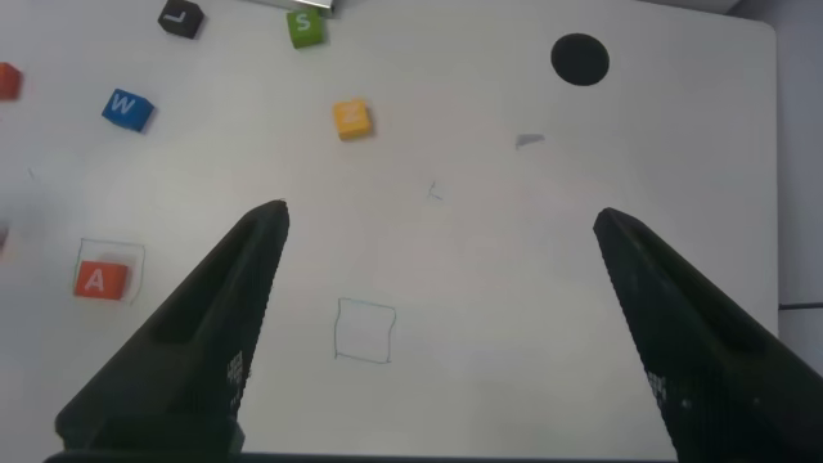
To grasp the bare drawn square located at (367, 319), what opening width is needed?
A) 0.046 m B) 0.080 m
A
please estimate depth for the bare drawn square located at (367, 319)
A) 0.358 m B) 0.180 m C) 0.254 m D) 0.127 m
A
